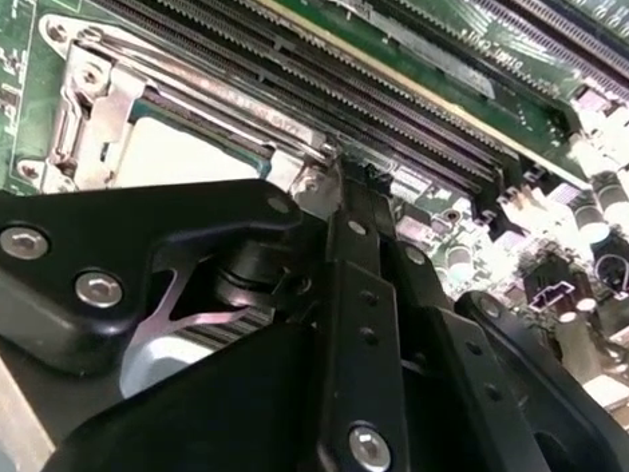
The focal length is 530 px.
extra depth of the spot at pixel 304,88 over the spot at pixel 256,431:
7.4cm
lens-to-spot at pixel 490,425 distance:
7.5cm
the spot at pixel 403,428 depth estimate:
6.9cm
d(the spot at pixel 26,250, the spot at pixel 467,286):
15.1cm
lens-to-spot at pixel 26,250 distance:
7.2cm
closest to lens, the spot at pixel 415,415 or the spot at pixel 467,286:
the spot at pixel 415,415
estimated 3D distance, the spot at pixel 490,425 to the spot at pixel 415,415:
1.2cm
